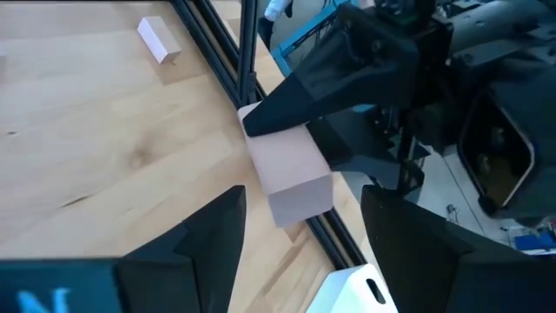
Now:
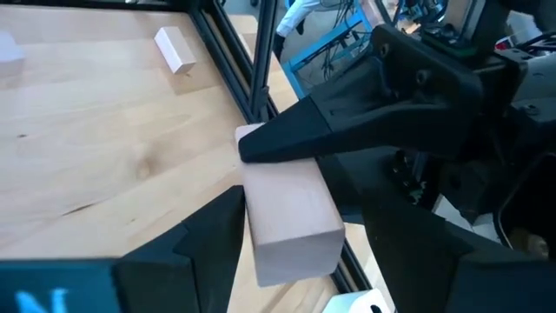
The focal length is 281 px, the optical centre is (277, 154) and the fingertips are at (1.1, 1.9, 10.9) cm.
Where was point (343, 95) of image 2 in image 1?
[321, 67]
